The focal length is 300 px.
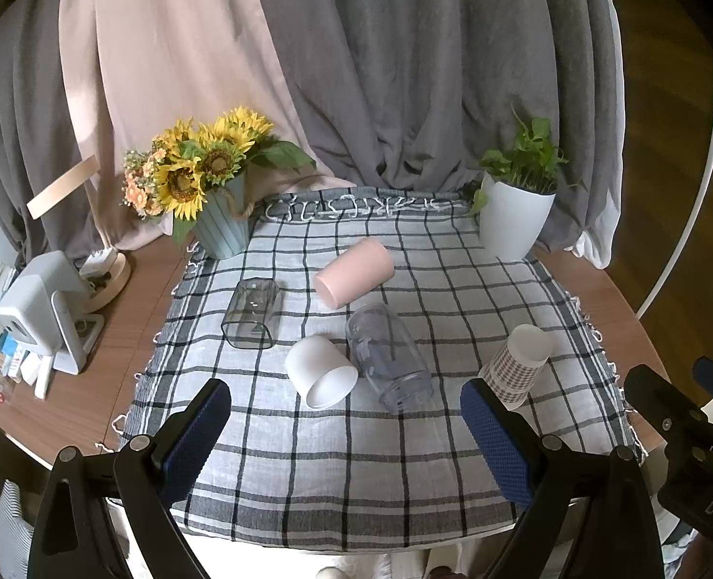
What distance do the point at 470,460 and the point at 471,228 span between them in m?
0.471

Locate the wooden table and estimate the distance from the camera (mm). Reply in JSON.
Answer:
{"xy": [122, 319], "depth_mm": 437}

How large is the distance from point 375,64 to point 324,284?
40.8 centimetres

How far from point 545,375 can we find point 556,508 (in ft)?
1.239

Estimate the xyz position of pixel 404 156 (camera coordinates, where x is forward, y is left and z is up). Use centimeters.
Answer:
(58.2, -10.5, 28.4)

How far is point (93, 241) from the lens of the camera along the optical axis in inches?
21.98

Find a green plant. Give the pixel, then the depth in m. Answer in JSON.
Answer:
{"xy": [513, 218], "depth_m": 0.455}

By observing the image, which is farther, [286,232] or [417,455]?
[286,232]

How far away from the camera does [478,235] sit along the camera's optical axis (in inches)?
22.84

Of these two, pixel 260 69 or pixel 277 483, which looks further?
pixel 260 69

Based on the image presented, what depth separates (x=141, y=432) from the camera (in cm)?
28.4

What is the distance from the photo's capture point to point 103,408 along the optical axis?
0.302 metres

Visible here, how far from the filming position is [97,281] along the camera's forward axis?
459mm

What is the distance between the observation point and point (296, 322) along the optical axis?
1.391 feet

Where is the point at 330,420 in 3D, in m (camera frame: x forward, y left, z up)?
(0.317, 0.029, -0.150)

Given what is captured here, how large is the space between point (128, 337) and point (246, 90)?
1.646ft

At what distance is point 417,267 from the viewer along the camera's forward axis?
51.0cm

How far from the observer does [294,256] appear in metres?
0.538

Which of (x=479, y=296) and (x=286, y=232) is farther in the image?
(x=286, y=232)
